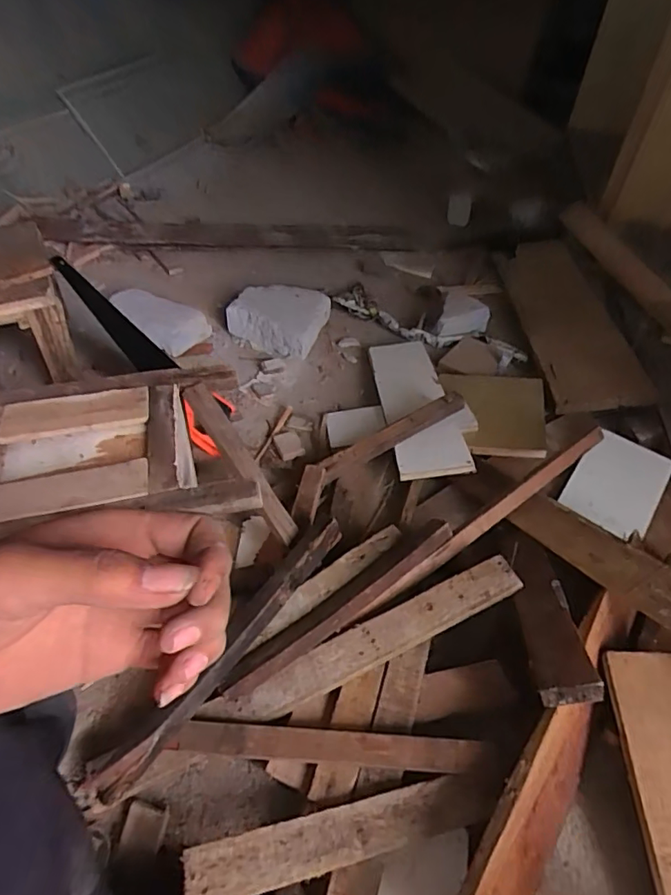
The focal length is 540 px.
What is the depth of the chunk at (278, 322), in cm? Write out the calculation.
Opposite edges: (225, 320), (328, 320)
Actual size ≈ 23.5 cm
Size in pixels = 328 - 225 = 103 px
Depth = focal length * actual size / size in pixels = 540 * 23.5 / 103 = 123.2 cm
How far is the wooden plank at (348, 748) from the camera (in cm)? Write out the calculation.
Opposite edges: (173, 735), (492, 760)
Actual size ≈ 35.4 cm
Size in pixels = sqrt((492 - 173)^2 + (760 - 735)^2) = 320 px
Depth = focal length * actual size / size in pixels = 540 * 35.4 / 320 = 59.7 cm
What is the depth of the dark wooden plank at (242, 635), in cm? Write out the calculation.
Opposite edges: (339, 528), (87, 799)
Actual size ≈ 44.5 cm
Size in pixels = sqrt((339 - 87)^2 + (799 - 528)^2) = 370 px
Depth = focal length * actual size / size in pixels = 540 * 44.5 / 370 = 64.9 cm
